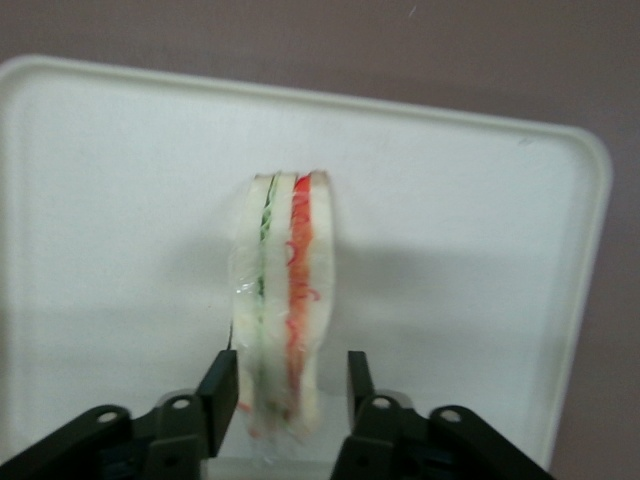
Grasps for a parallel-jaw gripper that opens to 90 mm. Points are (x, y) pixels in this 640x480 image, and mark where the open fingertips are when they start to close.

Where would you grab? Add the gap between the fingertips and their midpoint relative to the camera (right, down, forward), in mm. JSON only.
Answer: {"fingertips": [[215, 311], [346, 308]], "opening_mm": 74, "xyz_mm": [-23, 37, 221]}

